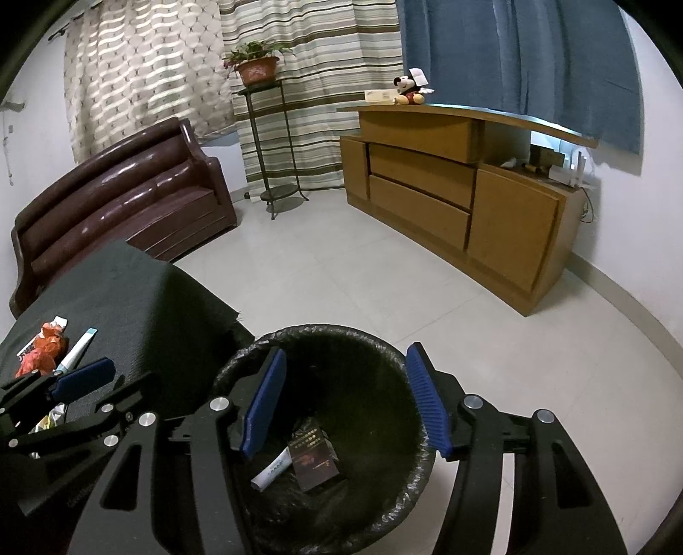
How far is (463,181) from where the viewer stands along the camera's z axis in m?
0.81

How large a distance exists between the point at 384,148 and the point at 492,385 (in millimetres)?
1072

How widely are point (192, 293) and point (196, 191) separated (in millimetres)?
1651

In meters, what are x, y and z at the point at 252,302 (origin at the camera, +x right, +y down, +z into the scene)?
(-0.393, 0.065, 1.056)

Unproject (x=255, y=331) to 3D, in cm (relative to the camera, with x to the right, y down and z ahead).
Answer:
(-33.7, 16.3, 92.9)

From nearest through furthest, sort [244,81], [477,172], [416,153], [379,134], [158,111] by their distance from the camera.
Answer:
[477,172], [416,153], [379,134], [244,81], [158,111]

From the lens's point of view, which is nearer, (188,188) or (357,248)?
(357,248)

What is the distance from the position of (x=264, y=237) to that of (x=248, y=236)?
12.2 cm

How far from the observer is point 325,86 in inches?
56.06

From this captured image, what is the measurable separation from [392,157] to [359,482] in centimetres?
119.4

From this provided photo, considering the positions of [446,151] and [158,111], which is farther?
[158,111]

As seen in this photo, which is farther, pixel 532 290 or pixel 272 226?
pixel 272 226

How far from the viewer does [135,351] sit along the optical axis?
0.465 ft

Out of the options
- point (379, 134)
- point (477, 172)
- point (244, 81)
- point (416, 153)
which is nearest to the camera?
point (477, 172)

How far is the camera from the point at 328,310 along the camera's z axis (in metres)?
0.98

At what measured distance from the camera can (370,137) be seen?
1.11 metres

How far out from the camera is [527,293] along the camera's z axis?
761 millimetres

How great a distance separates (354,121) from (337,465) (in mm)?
1902

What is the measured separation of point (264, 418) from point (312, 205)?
5.979 ft

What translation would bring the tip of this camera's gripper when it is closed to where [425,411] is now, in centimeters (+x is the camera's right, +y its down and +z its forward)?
(2.6, 0.6, -4.9)

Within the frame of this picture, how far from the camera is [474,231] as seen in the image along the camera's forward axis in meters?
0.87

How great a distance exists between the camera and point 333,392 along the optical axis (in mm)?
295

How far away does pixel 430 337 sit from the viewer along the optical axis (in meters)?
0.81

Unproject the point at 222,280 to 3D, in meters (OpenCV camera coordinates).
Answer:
(-0.623, -0.036, 1.213)

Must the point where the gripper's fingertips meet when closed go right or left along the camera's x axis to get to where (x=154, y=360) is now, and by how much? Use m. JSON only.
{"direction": "left", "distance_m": 0.150}

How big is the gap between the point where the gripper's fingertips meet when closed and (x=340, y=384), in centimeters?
17.5

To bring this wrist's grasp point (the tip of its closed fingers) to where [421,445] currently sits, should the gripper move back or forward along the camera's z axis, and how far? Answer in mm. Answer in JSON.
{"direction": "forward", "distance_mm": 34}
